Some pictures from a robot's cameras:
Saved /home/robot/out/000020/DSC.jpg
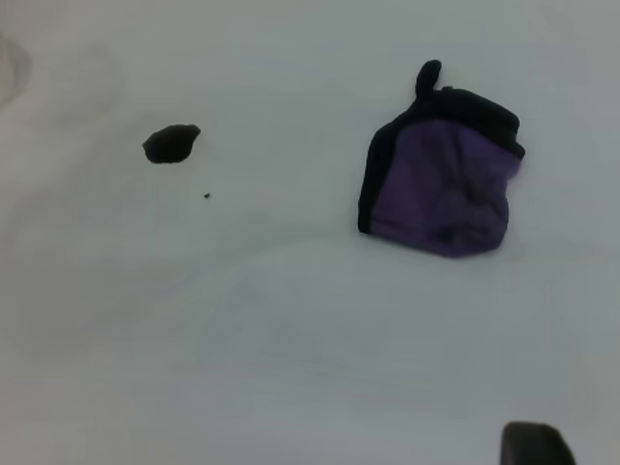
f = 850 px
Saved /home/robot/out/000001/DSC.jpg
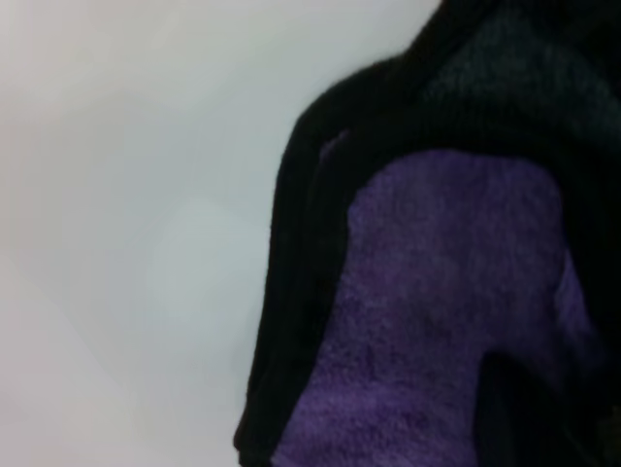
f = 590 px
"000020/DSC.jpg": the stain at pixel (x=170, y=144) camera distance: 62 centimetres
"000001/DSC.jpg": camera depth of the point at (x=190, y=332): 16 centimetres
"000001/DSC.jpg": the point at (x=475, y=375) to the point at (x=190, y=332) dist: 7 centimetres
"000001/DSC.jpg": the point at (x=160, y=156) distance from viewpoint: 14 centimetres
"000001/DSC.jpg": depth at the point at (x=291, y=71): 12 centimetres
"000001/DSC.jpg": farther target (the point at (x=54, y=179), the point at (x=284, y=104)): The point at (x=54, y=179)
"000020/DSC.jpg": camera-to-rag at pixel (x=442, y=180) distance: 56 centimetres
